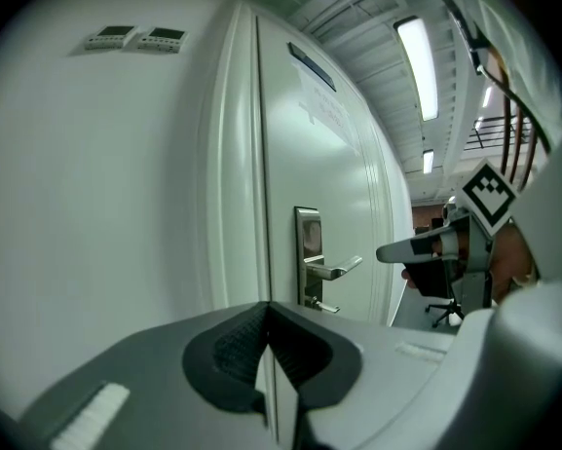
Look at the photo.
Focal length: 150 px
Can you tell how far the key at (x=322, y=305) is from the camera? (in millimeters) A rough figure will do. 283
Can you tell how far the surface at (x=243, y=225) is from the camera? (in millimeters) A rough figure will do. 191
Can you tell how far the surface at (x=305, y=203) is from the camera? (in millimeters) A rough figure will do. 293
